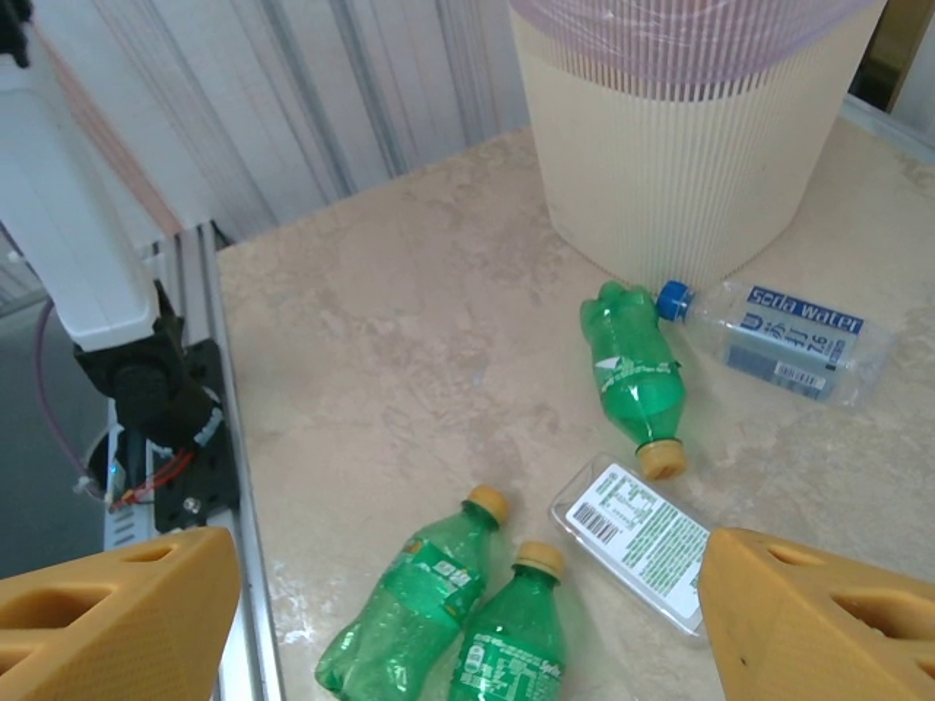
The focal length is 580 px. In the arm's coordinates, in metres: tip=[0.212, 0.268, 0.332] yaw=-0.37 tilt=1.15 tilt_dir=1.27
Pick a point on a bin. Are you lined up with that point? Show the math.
Bin: at (675, 168)
Where the gripper would land, going straight down: below the picture
Error right in the picture ≈ 0.121 m
Error up in the picture ≈ 0.319 m
Picture right, in the arm's axes = (cos(yaw), sin(yaw)) = (cos(-0.37), sin(-0.37)) = (0.932, -0.362)
Picture up, in the arm's axes = (-sin(yaw), cos(yaw)) = (0.362, 0.932)
Move = error right · picture right + error up · picture up = 0.121 · (0.932, -0.362) + 0.319 · (0.362, 0.932) = (0.228, 0.254) m
New position = tip + move = (0.212, 0.268) + (0.228, 0.254) = (0.440, 0.522) m
Distance to move = √(0.228² + 0.254²) = 0.341 m
Lined up (within 0.02 m)? 0.341 ≥ 0.02, so no
